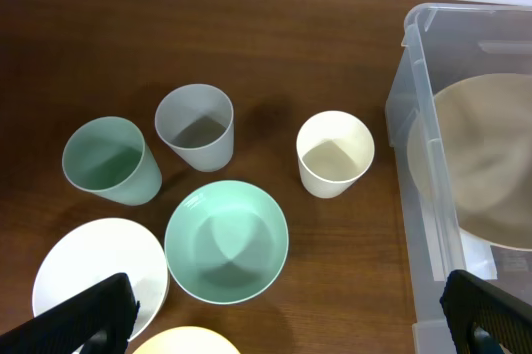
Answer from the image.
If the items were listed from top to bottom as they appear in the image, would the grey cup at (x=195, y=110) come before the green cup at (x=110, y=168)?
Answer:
Yes
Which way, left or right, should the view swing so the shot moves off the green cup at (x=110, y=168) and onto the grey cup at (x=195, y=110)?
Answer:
Right
